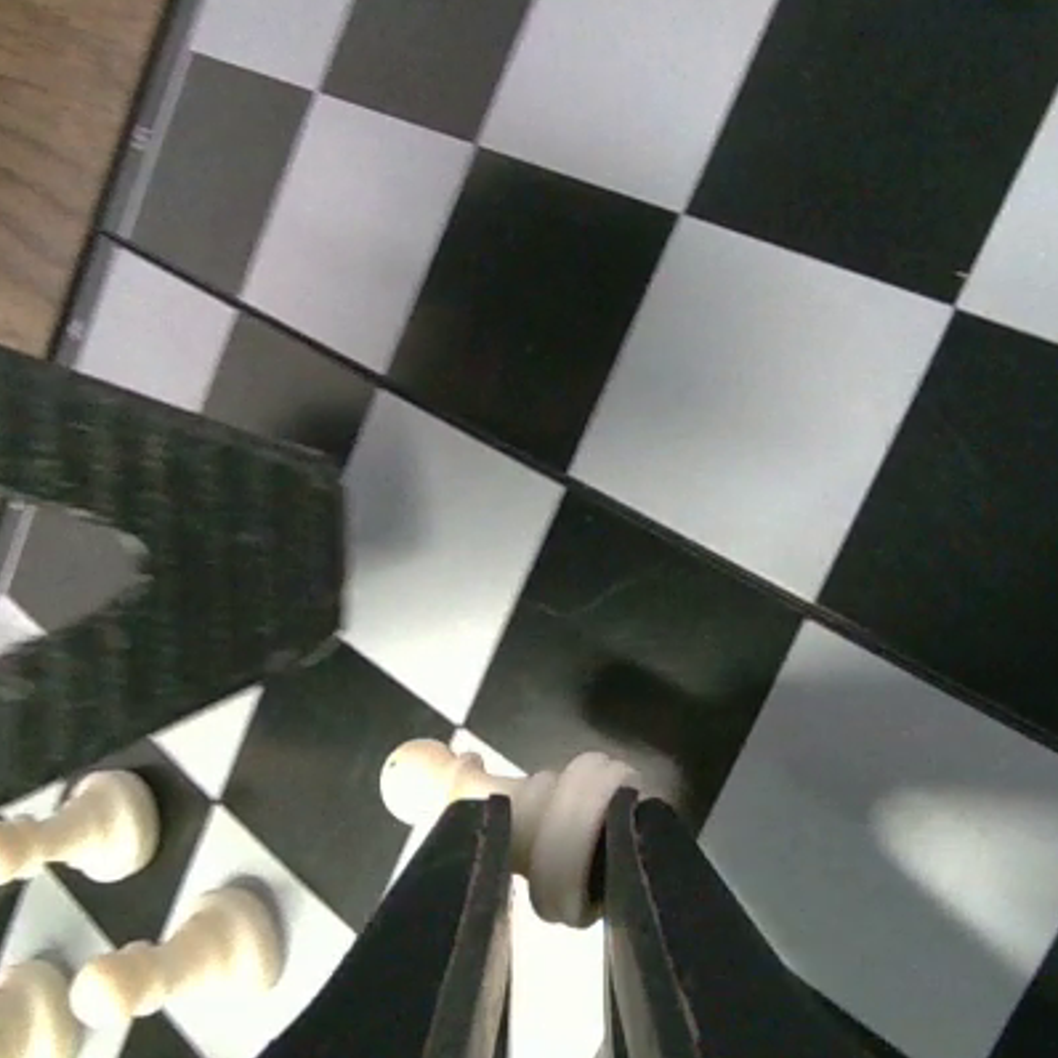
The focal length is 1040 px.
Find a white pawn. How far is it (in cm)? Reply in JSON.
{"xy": [229, 945], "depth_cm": 13.5}
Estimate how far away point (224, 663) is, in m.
0.075
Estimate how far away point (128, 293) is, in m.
0.167
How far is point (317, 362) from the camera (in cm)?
14.2
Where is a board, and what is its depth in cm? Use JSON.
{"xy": [825, 312], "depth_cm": 10.5}
